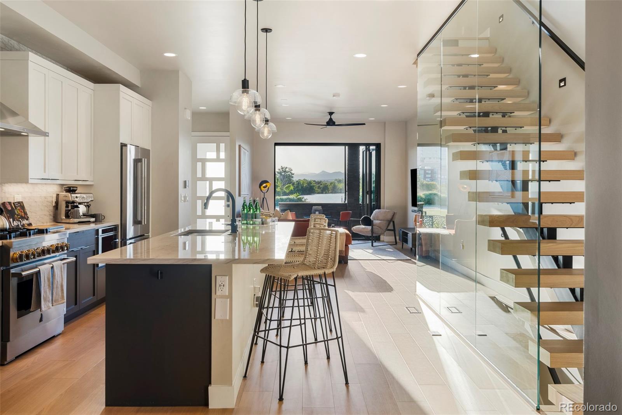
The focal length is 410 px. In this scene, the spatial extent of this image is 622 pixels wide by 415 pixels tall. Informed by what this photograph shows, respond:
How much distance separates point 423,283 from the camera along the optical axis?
4645 millimetres

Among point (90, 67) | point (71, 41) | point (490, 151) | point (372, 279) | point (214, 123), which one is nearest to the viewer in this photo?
point (490, 151)

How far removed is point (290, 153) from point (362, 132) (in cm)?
203

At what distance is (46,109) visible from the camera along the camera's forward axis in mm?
4023

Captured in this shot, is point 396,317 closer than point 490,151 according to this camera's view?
No

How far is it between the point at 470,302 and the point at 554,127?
5.59 ft

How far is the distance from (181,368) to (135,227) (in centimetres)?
323

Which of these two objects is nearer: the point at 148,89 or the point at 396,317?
the point at 396,317

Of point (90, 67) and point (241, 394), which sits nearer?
point (241, 394)

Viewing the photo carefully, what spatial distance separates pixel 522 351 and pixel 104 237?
13.5 feet

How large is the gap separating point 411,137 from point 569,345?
26.2 ft

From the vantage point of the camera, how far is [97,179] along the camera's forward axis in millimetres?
4934

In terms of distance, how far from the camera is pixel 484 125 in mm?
3203

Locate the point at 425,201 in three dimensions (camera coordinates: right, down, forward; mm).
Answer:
(1263, -62, 4539)

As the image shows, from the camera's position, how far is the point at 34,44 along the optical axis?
4.14m

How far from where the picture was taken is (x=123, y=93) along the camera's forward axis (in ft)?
16.1

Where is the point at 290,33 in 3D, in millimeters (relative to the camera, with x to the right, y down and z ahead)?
(-221, -1846, 4383)

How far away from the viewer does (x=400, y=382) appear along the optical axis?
2725mm

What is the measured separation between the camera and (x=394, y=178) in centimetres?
1033

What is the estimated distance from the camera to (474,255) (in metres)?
3.32

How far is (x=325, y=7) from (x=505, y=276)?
2758 mm

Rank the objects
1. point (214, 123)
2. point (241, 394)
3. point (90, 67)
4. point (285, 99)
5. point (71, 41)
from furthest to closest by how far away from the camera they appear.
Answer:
point (214, 123), point (285, 99), point (90, 67), point (71, 41), point (241, 394)

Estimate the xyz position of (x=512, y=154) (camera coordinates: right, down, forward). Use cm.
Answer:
(137, -36, 279)
